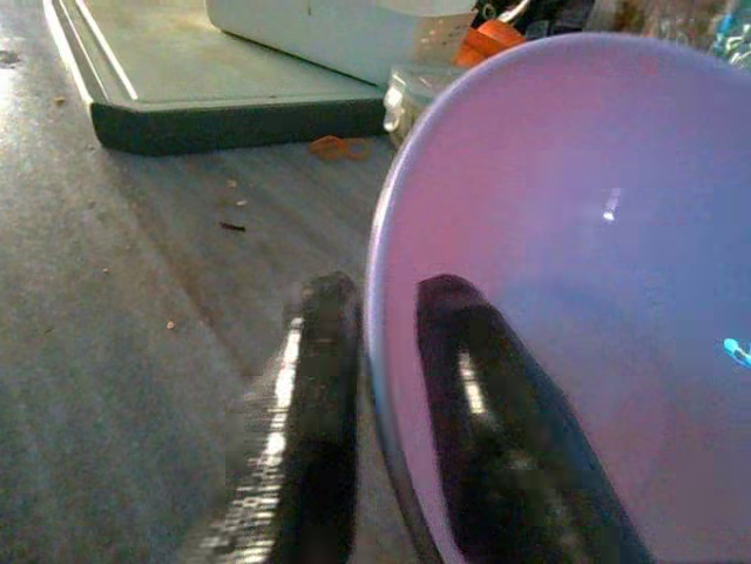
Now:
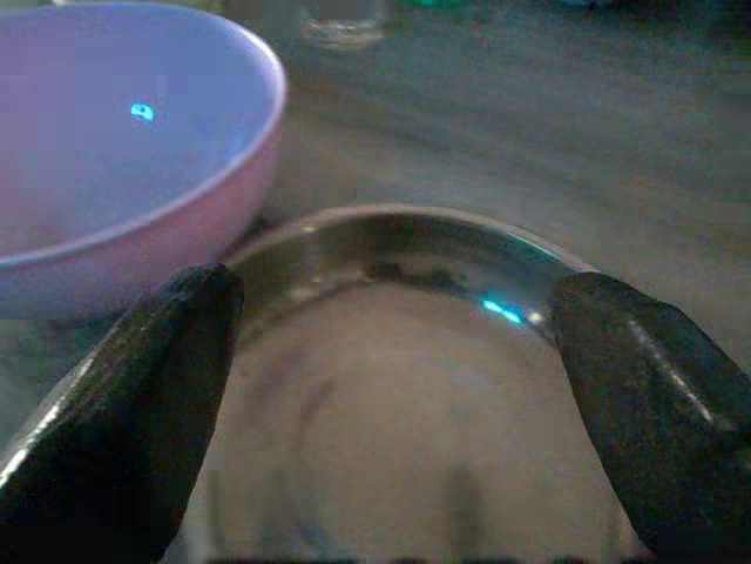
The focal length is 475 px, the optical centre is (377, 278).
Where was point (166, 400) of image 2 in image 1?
on the gripper
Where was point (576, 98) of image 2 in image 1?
out of view
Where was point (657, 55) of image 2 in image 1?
out of view
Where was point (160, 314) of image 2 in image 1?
on the gripper
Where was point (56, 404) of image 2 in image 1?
on the gripper
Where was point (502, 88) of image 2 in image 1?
out of view
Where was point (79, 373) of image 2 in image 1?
on the gripper
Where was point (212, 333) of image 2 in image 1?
on the gripper
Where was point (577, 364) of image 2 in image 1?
on the gripper
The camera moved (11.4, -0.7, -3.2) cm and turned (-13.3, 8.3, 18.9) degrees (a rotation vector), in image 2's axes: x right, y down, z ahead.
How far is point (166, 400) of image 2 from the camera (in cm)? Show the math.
Same point in image 1: it moves with the camera, so can't triangulate
Estimated depth: about 6.5 cm
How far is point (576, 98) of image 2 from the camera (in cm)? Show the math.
Same point in image 1: out of view, so can't triangulate
Estimated depth: about 27.1 cm
